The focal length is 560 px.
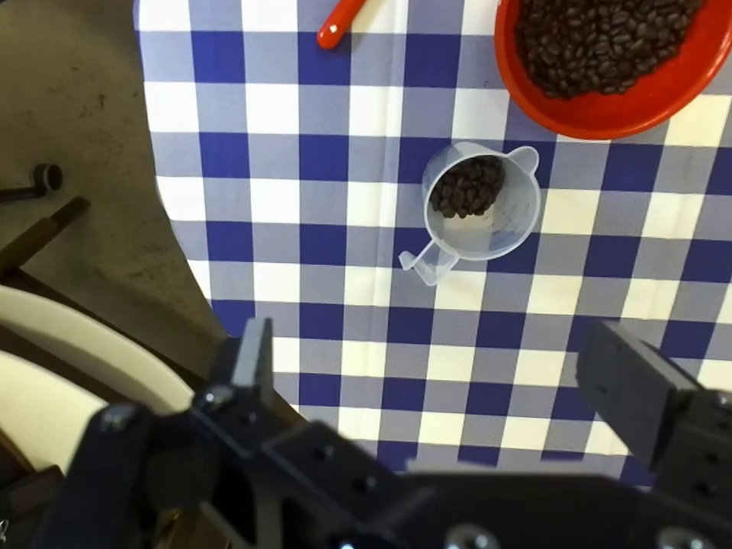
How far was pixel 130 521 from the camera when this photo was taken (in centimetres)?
8.2

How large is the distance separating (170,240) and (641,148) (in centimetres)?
114.9

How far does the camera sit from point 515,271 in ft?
1.768

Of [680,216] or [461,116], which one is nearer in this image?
[461,116]

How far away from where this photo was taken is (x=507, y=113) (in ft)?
1.577

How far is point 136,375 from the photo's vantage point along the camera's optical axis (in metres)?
0.995

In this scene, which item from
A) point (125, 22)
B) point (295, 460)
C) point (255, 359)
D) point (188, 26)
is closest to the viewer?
point (295, 460)

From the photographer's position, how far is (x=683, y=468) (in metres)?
0.093

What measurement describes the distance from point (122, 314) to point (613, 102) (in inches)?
52.65

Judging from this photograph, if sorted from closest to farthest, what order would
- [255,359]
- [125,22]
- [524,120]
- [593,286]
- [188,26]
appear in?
1. [255,359]
2. [188,26]
3. [524,120]
4. [593,286]
5. [125,22]

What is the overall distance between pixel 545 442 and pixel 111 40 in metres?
1.172

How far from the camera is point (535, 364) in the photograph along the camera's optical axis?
58.0cm

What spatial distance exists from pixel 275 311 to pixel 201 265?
0.281 ft

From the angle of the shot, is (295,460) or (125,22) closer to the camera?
(295,460)

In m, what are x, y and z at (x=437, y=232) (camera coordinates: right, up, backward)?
(0.058, 0.035, -0.470)

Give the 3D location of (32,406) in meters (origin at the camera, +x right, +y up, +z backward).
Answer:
(-0.511, -0.203, -0.816)

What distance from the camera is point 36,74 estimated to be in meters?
1.209

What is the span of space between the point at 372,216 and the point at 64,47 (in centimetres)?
105.6

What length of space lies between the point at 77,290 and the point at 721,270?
1401 mm

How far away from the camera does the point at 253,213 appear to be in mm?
512

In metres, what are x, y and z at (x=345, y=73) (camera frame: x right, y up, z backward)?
(-0.018, 0.167, -0.464)

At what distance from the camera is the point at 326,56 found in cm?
45.9

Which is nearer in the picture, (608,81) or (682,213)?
(608,81)
